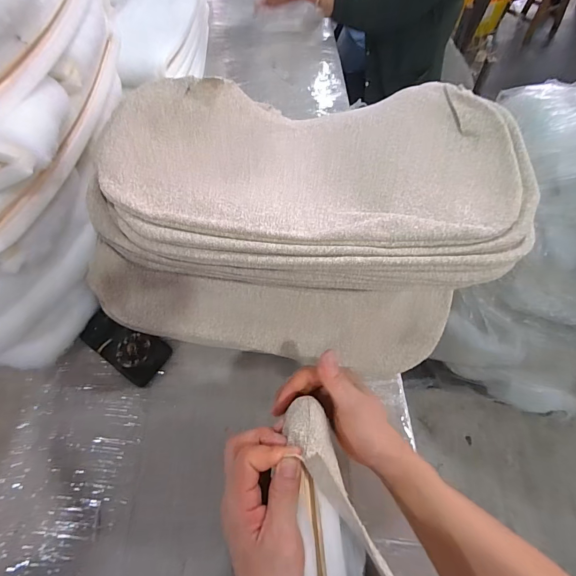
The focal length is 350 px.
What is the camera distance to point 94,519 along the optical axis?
51.6cm

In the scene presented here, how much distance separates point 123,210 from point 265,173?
170 mm

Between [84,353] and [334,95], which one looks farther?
[334,95]

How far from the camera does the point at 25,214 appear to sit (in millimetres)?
392

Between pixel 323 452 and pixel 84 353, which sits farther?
pixel 84 353

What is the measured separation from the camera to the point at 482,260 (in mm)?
338

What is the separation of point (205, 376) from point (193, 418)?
0.217ft

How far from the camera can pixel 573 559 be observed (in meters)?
1.14

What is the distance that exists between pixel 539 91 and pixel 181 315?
3.388 ft

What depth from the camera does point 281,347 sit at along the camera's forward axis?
0.47 metres

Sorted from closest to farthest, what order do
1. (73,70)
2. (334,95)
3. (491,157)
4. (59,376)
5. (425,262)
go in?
(425,262) → (491,157) → (73,70) → (59,376) → (334,95)

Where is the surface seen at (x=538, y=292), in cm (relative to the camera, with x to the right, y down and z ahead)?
(65.8, 0.7, 95.3)

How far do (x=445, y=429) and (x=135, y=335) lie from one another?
1109 mm

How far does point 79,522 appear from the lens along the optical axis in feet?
1.70

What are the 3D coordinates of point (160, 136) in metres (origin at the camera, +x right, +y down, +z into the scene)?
(-0.147, -0.176, 0.388)

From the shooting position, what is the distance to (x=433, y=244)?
1.107 ft

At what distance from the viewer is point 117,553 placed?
1.626 feet

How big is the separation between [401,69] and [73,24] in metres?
1.02

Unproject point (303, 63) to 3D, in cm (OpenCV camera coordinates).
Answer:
(4.1, -61.7, 92.5)

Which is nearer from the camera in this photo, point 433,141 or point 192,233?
point 192,233

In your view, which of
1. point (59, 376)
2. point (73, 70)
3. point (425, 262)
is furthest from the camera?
point (59, 376)

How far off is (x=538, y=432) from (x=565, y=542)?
31.0 centimetres

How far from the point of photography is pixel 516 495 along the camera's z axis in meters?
1.20
